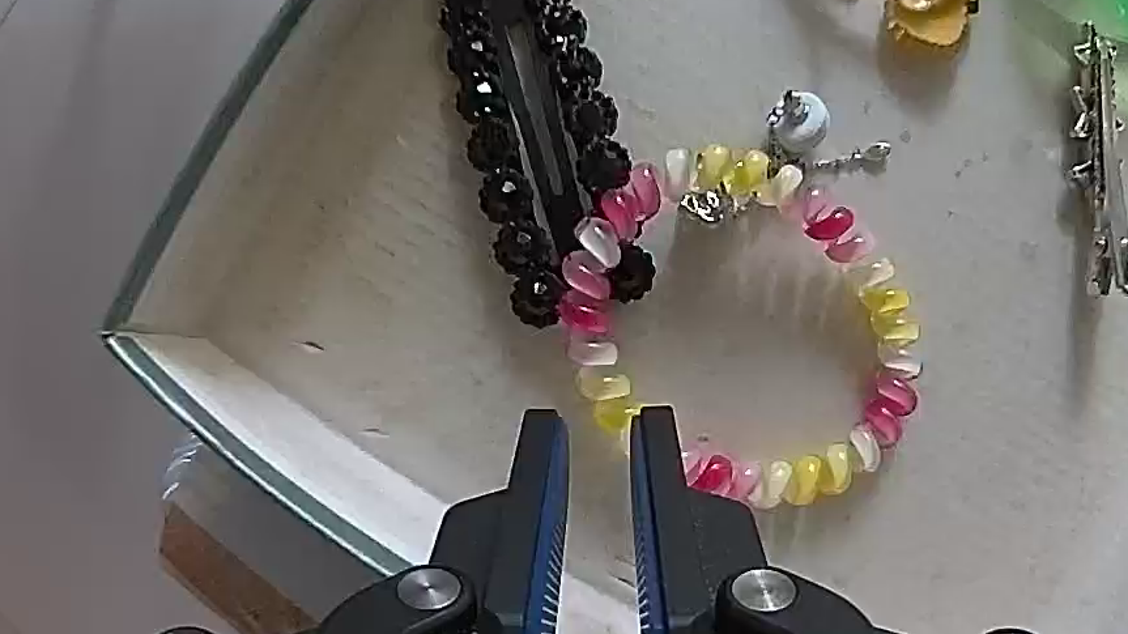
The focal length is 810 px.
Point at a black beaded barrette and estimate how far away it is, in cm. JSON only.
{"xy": [536, 131], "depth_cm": 15.7}
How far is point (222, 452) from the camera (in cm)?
12.3
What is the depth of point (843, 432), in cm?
15.5
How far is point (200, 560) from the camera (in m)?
0.158
